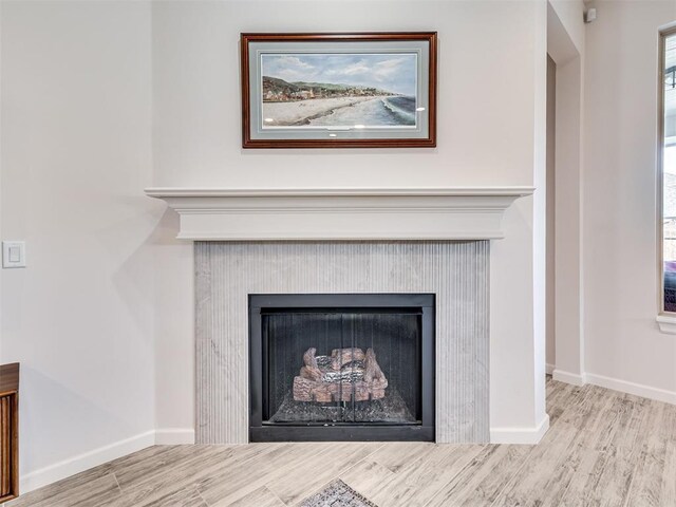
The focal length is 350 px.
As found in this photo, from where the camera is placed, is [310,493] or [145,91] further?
[145,91]

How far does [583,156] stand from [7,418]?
3591mm

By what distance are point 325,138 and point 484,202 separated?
0.89 meters

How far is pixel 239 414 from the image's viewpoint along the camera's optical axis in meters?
1.88

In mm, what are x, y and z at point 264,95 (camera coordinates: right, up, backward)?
(-397, 853, -1864)

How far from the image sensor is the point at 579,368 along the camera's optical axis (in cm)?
263

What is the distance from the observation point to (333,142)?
1.86 meters

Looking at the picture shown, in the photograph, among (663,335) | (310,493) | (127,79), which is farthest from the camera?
(663,335)

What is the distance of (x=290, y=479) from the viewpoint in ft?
5.30

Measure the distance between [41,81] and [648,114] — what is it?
3.58m

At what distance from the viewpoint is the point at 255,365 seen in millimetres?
1901

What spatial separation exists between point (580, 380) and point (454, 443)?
142 centimetres

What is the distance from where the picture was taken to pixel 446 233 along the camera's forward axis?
1.75m

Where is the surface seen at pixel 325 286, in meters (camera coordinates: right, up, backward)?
(-0.07, -0.18, -1.87)

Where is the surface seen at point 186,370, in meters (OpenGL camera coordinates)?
(-0.83, -0.64, -1.90)

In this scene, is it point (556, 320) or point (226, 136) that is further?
point (556, 320)

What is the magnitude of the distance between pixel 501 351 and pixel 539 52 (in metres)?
1.65

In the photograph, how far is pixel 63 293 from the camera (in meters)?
1.66

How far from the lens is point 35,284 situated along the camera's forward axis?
1594 millimetres

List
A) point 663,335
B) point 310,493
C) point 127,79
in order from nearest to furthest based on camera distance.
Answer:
point 310,493, point 127,79, point 663,335

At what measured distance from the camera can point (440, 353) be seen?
1.88 metres

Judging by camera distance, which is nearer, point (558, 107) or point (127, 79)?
point (127, 79)

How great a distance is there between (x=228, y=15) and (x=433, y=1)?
110 centimetres
